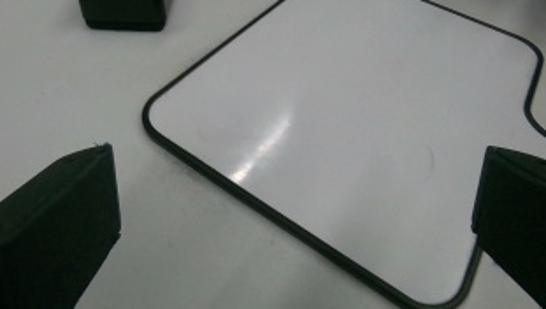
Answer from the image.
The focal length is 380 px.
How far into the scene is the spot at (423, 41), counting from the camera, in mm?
241 mm

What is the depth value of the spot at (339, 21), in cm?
24.7 cm

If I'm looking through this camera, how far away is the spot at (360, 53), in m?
0.229 m

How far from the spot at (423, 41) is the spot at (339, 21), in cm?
5.5 cm

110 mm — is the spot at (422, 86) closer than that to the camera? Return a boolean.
false

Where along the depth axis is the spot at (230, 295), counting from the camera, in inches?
5.6 in

